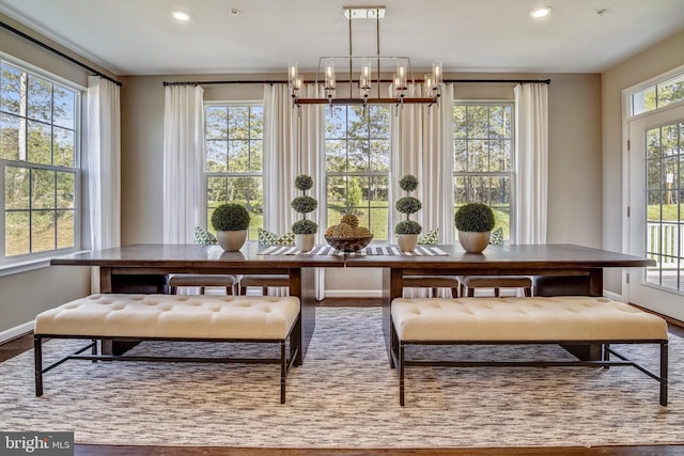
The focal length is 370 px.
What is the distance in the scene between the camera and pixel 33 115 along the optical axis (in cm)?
351

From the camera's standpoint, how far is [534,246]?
310 centimetres

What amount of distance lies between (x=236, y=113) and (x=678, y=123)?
4.81 meters

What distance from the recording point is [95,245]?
4.11m

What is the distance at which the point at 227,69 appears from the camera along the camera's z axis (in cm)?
450

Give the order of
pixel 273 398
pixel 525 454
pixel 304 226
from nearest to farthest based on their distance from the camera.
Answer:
pixel 525 454 → pixel 273 398 → pixel 304 226

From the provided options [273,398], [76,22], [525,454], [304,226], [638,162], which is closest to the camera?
[525,454]

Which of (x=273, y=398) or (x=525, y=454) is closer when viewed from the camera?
(x=525, y=454)

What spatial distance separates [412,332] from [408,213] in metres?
1.08

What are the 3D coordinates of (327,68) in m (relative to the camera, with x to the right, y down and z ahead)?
(-0.10, -1.16, 2.66)

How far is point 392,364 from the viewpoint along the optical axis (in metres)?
2.49

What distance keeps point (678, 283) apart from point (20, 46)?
21.5 ft

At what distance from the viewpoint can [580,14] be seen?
320 centimetres

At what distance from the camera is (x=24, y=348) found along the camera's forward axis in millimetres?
2879

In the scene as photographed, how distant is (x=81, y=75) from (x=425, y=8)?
146 inches

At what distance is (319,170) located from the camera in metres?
4.55

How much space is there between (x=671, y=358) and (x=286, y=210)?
378 centimetres

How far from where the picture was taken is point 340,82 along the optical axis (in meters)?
4.53

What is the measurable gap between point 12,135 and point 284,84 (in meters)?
2.73

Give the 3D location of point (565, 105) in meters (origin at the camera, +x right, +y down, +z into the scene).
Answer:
(2.83, -1.55, 4.62)

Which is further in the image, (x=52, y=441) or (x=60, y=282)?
(x=60, y=282)

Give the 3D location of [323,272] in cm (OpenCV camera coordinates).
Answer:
(-23, 56, 455)

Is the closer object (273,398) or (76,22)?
(273,398)
